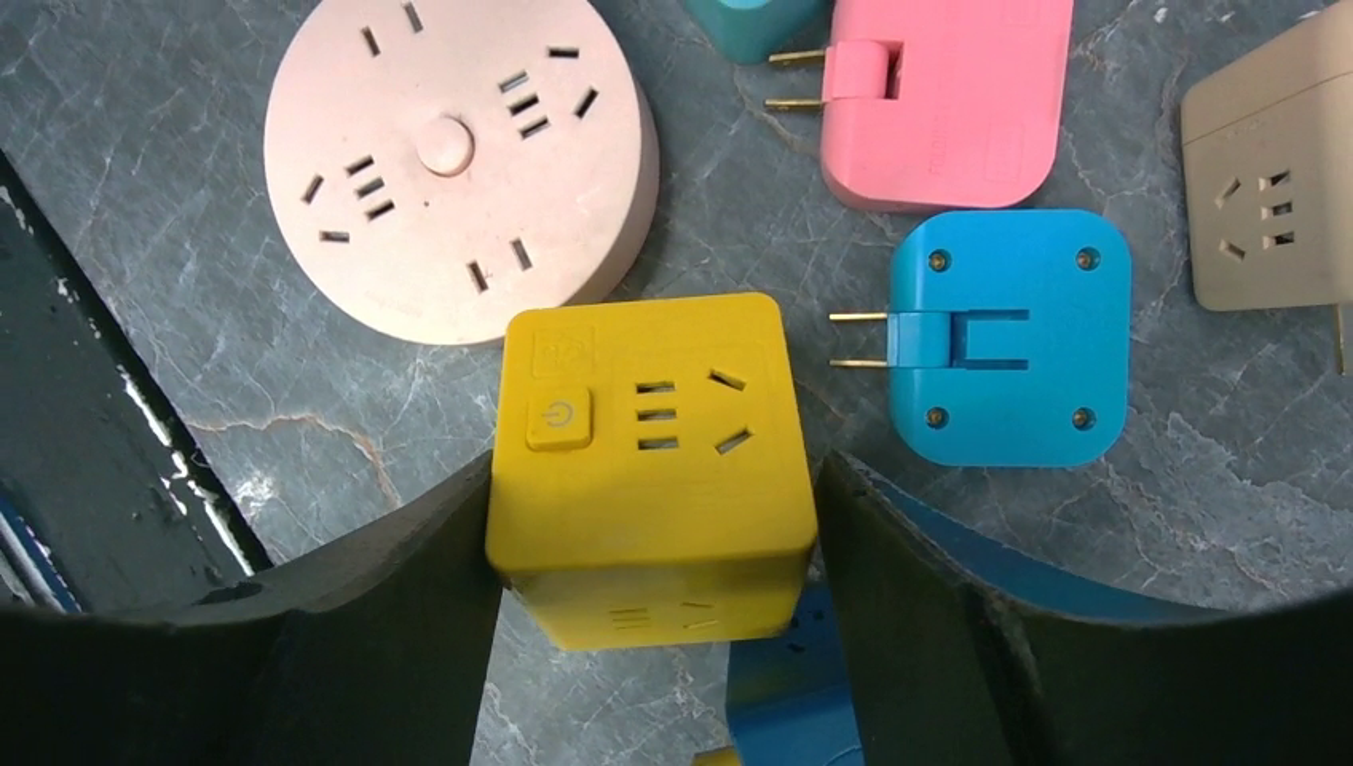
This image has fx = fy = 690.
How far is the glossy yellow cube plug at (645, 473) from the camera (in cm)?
12.2
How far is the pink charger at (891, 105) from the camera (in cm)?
17.0
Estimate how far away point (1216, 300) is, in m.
0.169
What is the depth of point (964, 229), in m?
0.171
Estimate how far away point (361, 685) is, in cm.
7.6
